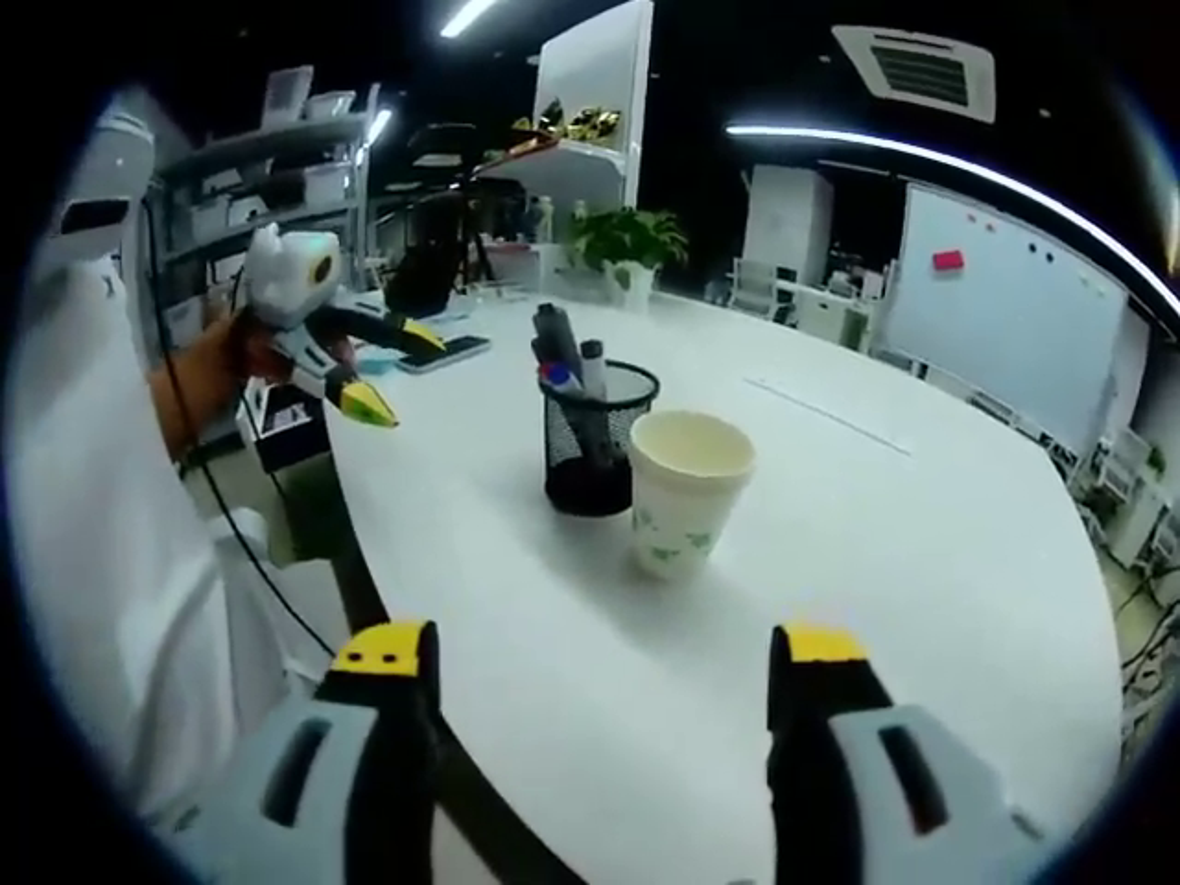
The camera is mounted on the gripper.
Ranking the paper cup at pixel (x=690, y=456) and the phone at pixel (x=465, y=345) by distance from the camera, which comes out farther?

The phone

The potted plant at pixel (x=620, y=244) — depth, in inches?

Approximately 38.1 inches

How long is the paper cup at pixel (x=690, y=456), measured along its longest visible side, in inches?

Approximately 4.0 inches

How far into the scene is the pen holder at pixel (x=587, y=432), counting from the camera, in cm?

Approximately 26.2 centimetres

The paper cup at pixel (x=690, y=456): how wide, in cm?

Approximately 5.9 centimetres

